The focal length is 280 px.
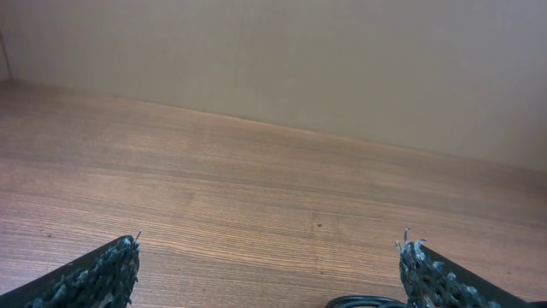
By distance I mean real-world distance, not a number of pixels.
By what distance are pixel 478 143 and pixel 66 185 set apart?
804 millimetres

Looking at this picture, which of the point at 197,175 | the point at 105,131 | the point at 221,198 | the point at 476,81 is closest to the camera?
the point at 221,198

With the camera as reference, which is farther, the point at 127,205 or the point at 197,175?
the point at 197,175

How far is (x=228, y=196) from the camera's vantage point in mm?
383

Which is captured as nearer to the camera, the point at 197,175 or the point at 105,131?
the point at 197,175

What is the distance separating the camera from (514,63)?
0.561 meters

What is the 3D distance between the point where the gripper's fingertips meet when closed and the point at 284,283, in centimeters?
21.0

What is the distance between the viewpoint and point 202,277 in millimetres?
270

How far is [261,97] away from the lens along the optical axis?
600mm

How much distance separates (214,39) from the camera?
546 millimetres

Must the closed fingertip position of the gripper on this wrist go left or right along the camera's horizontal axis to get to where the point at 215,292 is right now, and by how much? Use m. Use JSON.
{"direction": "left", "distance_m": 0.054}

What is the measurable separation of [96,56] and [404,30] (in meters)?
0.619

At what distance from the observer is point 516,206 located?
51.0 cm

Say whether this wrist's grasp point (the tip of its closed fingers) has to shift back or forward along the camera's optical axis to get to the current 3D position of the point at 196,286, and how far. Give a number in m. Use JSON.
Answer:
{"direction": "forward", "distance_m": 0.165}

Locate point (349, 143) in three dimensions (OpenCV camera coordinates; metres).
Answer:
(0.167, -0.026, 0.611)

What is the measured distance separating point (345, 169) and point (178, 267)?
0.337 metres

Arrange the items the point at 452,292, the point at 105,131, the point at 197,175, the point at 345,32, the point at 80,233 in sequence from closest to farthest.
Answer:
the point at 452,292 → the point at 80,233 → the point at 197,175 → the point at 105,131 → the point at 345,32

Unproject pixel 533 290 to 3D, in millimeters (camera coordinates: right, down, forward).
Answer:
(319, 166, 338)

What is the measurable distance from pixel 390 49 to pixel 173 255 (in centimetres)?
53.2

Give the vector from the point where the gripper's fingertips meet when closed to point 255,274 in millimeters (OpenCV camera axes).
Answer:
(-18, 89, 189)

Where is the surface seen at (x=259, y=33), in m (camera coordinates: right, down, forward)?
(-0.029, -0.237, 0.541)

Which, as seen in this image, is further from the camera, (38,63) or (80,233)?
(38,63)

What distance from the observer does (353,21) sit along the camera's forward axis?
52.9 centimetres

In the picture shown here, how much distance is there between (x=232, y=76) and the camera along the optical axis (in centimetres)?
57.9

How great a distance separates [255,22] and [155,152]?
12.13 inches

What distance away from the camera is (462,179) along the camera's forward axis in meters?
0.566

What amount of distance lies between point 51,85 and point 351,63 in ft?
2.070
